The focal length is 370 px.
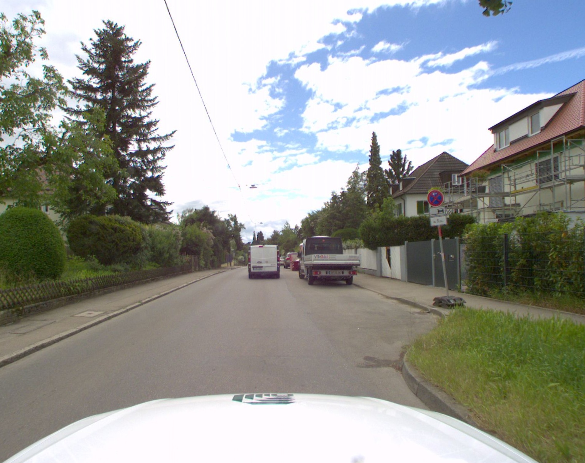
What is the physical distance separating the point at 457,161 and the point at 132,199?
31675 mm

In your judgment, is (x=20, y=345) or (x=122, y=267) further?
(x=122, y=267)

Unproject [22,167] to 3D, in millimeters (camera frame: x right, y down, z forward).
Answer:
(-11610, -2713, 15112)

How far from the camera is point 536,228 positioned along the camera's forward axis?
933 centimetres

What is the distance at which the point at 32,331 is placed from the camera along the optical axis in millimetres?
6691

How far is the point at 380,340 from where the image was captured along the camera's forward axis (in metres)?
6.19

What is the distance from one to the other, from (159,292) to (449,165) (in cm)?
3435

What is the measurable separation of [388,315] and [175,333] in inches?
188

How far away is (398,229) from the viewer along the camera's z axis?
20.4 meters

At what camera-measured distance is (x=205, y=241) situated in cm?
3507

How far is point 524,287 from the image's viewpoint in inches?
362

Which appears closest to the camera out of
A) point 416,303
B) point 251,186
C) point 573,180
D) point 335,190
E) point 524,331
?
point 524,331

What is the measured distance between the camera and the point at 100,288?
12542mm

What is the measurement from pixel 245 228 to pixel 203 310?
39199 mm

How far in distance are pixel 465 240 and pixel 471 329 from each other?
7.54 m

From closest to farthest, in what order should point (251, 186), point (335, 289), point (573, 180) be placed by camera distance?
point (335, 289), point (573, 180), point (251, 186)

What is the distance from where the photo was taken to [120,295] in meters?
12.5

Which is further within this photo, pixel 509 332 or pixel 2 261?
pixel 2 261

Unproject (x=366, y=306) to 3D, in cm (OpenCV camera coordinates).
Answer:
(191, 198, 1006)

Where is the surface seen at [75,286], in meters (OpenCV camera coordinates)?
(-6.76, 1.68, 10.93)

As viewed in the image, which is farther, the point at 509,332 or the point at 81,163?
the point at 81,163

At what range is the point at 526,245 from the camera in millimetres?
9236

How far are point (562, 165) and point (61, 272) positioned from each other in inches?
979
